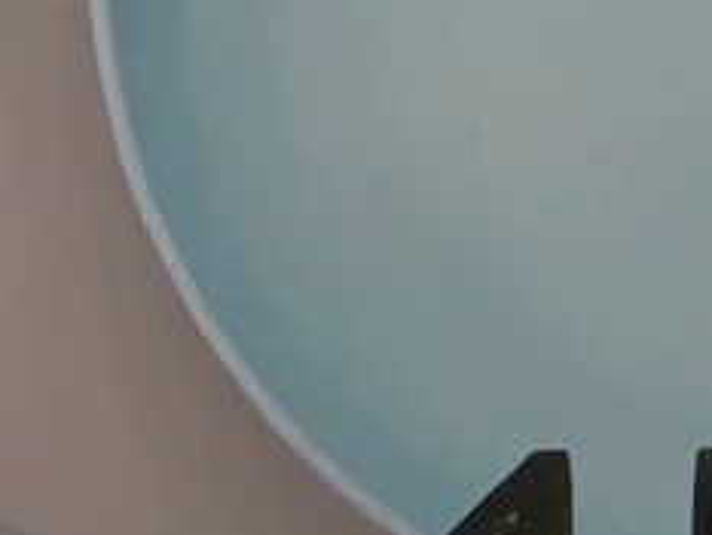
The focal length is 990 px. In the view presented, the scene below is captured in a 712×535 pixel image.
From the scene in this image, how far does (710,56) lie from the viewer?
21.0 cm

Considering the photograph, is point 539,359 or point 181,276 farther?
point 539,359

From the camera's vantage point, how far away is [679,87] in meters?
0.21

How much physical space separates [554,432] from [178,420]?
0.08 metres

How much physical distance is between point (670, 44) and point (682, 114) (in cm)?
1.5

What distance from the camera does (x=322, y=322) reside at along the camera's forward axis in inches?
7.90

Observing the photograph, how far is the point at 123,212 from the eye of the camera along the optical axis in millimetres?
203

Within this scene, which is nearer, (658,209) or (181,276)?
(181,276)

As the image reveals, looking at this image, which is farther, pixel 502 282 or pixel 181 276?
pixel 502 282

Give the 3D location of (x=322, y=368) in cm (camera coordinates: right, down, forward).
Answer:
(-0.6, 2.0, 19.6)

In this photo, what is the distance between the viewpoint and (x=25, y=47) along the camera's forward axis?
7.97 inches

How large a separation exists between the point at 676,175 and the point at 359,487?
9.7 centimetres

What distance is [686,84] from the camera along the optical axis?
0.686ft

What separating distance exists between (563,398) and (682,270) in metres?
0.04

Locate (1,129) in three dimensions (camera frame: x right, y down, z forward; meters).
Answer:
(-0.064, -0.025, 0.202)

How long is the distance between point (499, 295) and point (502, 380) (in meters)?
0.02

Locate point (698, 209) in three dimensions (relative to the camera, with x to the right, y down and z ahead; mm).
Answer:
(75, -13, 209)

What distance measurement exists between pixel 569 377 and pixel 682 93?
67 mm

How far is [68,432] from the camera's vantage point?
20.0 centimetres

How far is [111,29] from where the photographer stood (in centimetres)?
17.0

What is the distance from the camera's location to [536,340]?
0.21 m
